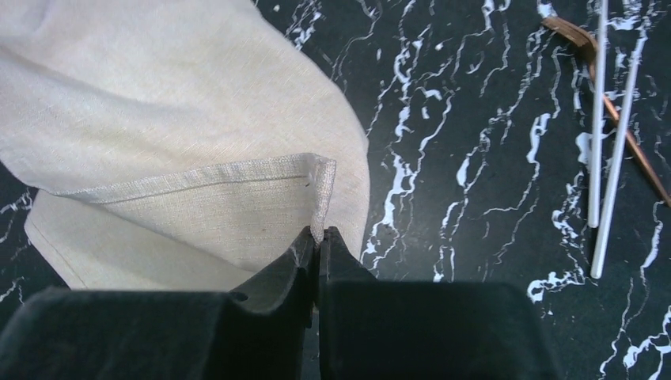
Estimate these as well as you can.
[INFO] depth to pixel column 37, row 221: 27 centimetres
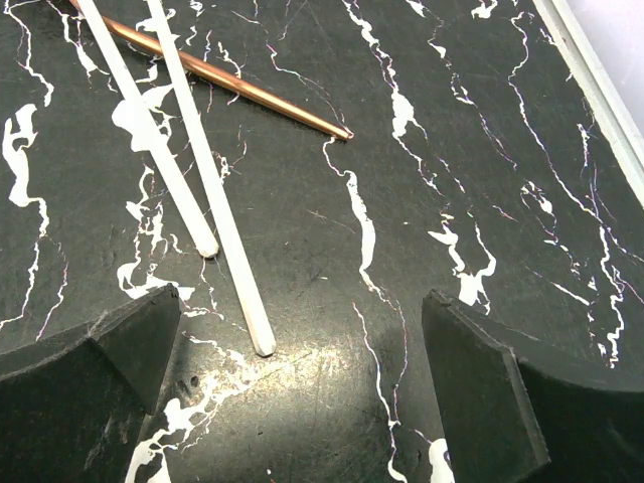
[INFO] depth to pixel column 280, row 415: 16 centimetres
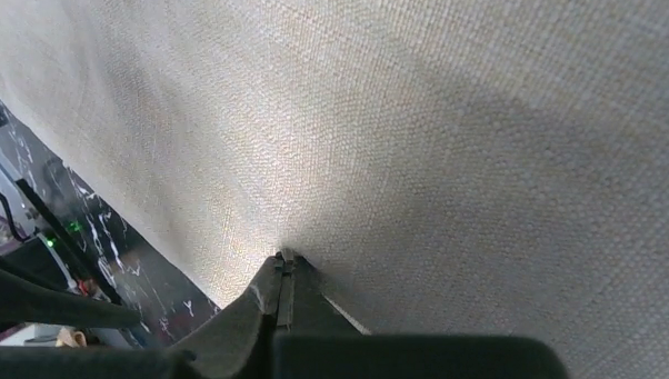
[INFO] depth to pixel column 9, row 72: 29 centimetres
